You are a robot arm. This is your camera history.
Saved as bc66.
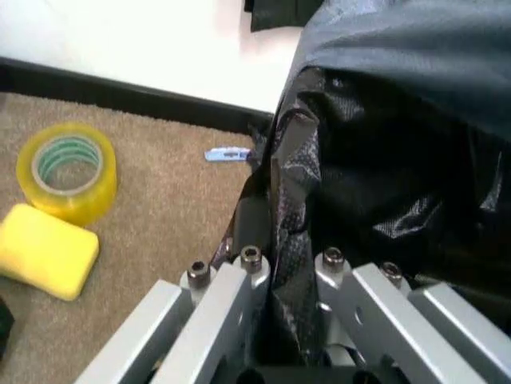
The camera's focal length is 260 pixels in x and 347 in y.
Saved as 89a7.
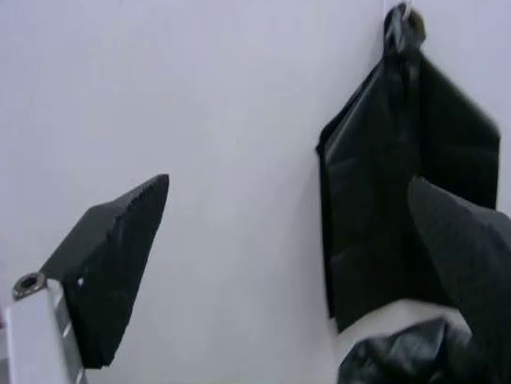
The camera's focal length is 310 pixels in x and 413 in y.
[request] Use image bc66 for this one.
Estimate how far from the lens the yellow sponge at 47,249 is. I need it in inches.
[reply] 13.3 inches
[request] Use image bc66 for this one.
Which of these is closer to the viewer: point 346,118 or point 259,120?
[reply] Point 346,118
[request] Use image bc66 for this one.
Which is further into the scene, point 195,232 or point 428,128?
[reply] Point 195,232
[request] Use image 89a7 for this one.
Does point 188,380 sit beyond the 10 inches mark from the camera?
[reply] Yes
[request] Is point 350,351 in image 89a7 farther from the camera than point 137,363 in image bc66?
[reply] Yes
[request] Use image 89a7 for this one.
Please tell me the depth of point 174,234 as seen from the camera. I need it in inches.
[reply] 22.2 inches
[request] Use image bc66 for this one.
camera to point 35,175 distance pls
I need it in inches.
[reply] 14.1 inches
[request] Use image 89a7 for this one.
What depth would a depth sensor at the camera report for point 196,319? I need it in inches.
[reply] 23.3 inches
